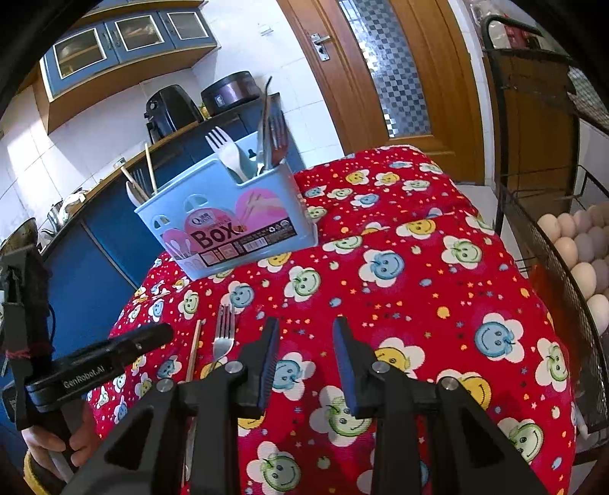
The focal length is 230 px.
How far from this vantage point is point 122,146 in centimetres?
82.6

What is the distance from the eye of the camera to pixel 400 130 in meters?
1.067

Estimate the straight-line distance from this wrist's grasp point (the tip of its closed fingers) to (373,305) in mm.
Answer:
66

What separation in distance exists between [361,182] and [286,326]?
25.3 centimetres

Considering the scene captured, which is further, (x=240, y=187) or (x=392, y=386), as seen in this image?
(x=240, y=187)

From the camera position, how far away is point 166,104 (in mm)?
729

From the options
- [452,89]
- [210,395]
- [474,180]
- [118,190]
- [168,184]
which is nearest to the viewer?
[210,395]

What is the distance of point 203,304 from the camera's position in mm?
247

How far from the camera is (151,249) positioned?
0.635 metres

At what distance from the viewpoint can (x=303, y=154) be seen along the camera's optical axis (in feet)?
4.666

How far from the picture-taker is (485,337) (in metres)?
0.110

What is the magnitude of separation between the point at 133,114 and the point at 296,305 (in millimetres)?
1433

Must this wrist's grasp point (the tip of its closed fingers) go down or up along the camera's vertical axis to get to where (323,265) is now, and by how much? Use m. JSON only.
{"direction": "up", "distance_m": 0.036}

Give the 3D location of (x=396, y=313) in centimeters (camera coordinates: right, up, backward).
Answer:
(6.6, -3.5, -15.7)

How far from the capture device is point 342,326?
0.110m

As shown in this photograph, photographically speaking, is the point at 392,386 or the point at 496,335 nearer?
the point at 392,386

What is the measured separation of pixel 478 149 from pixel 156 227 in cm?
146.8

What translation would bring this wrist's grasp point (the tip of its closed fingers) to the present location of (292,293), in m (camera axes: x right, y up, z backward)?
(-0.013, 0.010, -0.087)

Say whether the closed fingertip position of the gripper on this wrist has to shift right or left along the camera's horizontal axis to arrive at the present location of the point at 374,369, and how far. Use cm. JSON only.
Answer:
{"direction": "right", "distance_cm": 2.4}

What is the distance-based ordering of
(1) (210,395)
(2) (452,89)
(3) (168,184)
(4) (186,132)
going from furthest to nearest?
(2) (452,89), (4) (186,132), (3) (168,184), (1) (210,395)

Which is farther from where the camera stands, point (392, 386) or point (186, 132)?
point (186, 132)

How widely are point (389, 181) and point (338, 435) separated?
12.52 inches

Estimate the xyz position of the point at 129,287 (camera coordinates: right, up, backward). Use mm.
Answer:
(-544, -70, -569)

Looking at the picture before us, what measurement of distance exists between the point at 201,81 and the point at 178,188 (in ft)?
5.433

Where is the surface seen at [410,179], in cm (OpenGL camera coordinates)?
(14.8, 12.0, -28.8)

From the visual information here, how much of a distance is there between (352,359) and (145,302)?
35.6cm

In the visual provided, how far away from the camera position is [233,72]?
107.3 cm
